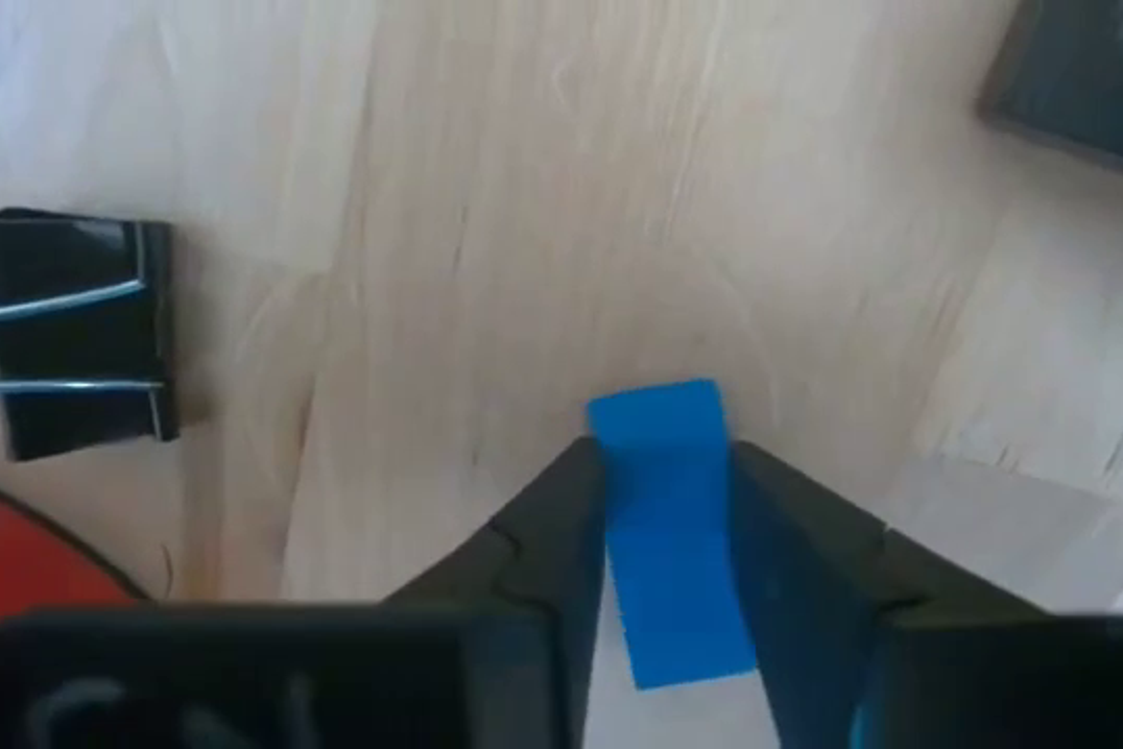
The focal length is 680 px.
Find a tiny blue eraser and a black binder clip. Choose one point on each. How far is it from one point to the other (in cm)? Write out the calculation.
Tiny blue eraser: pixel (671, 520), depth ≈ 10.1 cm
Black binder clip: pixel (74, 330), depth ≈ 9.3 cm
Offset in the image plane ≈ 8.8 cm
Depth offset = 10.1 − 9.3 = 0.8 cm
Straight-line distance = √(offset in the image plane² + depth offset²) = √(8.8² + 0.8²) = 8.8 cm
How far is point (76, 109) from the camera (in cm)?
8.6
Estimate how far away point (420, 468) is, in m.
0.102
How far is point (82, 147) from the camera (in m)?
0.088
